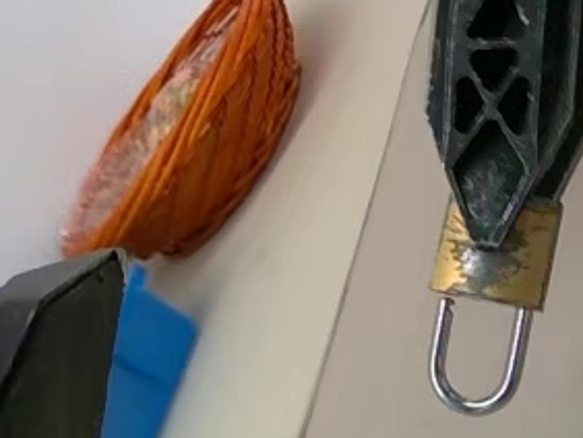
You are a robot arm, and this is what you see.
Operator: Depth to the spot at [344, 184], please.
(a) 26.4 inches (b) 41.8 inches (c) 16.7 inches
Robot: c
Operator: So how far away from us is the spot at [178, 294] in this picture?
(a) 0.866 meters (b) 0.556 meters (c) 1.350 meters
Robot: b
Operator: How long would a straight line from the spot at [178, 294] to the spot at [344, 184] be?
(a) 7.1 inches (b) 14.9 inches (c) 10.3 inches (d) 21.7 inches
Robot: a
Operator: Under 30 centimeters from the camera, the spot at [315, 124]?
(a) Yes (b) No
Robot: b
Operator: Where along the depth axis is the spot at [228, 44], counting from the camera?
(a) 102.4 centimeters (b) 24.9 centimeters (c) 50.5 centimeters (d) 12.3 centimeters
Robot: c
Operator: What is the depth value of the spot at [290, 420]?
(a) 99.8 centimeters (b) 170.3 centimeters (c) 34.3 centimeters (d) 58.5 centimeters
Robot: c
